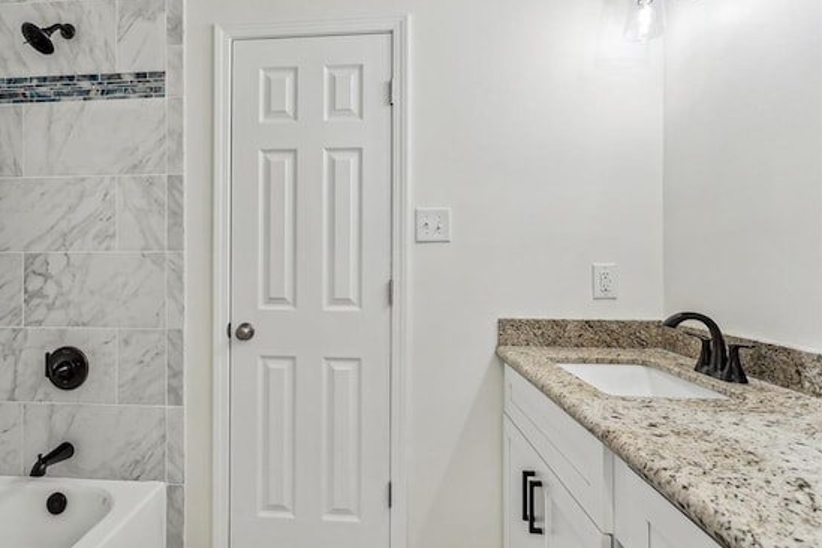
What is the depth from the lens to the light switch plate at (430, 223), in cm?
171.5
